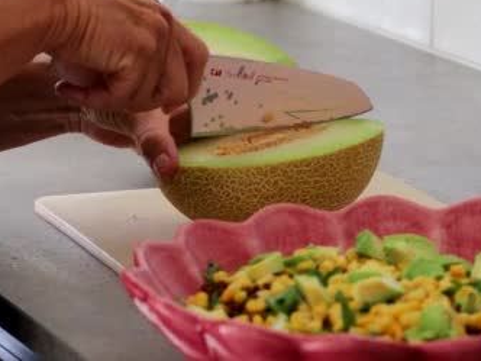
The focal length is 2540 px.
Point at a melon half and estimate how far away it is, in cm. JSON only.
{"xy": [273, 155], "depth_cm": 178.5}
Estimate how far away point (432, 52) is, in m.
2.27
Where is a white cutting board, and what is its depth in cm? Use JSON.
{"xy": [151, 218], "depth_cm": 183.4}
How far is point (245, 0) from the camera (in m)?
2.51
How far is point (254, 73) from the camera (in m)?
1.85
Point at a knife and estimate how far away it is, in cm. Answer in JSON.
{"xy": [267, 97], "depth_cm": 185.2}
